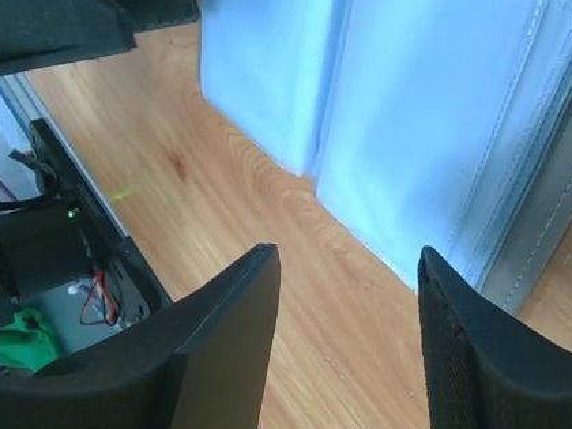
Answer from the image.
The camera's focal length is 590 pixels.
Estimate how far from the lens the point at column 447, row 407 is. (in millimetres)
approx. 86 mm

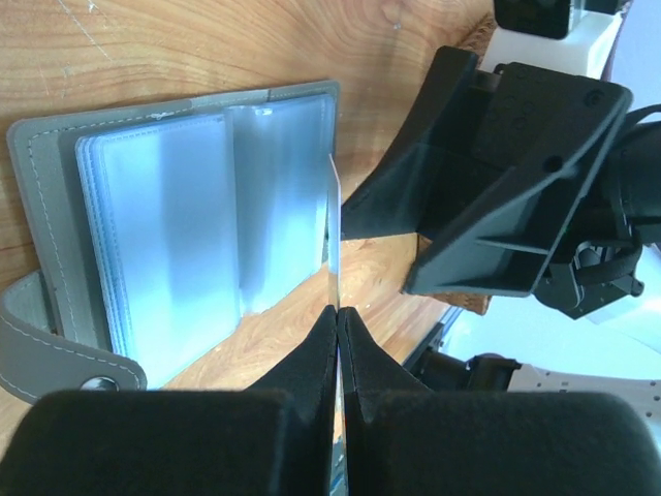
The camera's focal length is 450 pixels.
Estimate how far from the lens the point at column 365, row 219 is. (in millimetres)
approx. 210 mm

